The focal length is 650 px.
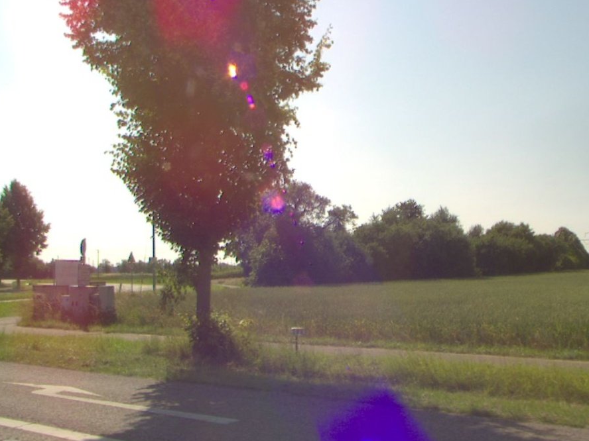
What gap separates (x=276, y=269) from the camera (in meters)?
49.6

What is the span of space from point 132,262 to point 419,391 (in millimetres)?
42500

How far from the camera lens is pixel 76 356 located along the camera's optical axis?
42.6 ft

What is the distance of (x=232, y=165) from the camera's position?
13.3 metres

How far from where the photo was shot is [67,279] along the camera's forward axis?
27.0 metres

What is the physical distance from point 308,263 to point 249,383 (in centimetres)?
4178

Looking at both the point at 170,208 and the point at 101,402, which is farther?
the point at 170,208

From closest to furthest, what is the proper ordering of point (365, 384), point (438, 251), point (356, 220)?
point (365, 384)
point (356, 220)
point (438, 251)

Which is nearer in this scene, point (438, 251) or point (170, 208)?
point (170, 208)

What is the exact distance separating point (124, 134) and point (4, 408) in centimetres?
659

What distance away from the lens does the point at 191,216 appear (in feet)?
41.3

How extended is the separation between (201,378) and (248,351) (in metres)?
2.20

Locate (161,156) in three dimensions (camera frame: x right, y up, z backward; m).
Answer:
(-2.42, 1.11, -12.14)

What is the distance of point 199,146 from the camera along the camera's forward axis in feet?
43.3

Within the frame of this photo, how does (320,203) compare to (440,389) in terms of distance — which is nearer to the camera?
(440,389)

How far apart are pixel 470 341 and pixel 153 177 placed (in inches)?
329

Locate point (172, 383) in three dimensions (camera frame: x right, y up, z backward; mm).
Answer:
(-1889, -2422, -9947)

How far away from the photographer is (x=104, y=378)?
10441 millimetres

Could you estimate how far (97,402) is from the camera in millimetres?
8318

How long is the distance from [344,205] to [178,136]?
4274cm

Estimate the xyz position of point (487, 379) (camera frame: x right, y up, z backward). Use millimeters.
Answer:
(3014, -2384, -9924)

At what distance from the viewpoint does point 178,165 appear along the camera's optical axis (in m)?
12.4

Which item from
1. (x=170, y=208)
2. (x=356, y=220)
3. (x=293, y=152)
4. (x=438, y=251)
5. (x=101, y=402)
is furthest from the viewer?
(x=438, y=251)
